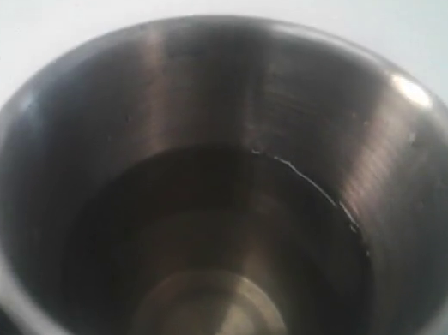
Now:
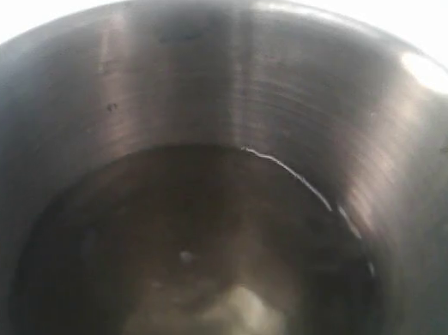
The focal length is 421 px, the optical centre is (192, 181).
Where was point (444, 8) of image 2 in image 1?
[404, 20]
